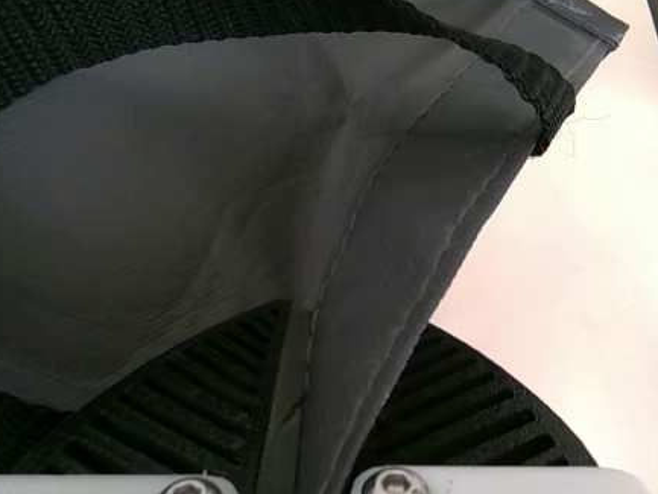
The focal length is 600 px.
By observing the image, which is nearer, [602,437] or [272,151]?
[272,151]

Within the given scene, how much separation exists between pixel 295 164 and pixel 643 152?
0.344 meters

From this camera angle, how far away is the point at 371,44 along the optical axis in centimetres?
25.5

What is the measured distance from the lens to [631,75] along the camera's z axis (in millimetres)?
459

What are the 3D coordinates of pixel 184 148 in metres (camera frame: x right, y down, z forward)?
(-0.050, -0.034, 0.211)

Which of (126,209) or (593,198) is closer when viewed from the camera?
(126,209)

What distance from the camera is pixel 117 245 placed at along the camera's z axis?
197mm

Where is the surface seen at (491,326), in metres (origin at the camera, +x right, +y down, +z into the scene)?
(0.101, 0.049, 0.362)

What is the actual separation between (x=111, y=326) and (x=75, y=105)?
0.235 feet

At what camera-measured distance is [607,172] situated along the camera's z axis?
42.6 centimetres

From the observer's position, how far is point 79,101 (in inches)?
7.76

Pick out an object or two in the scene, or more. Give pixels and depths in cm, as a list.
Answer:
- bag [157,199]: 20.5 cm

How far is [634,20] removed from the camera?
474 millimetres

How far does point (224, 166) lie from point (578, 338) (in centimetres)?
28.1

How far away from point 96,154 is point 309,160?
73mm

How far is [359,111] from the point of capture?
25.0 centimetres

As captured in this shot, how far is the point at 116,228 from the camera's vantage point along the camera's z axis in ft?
0.649
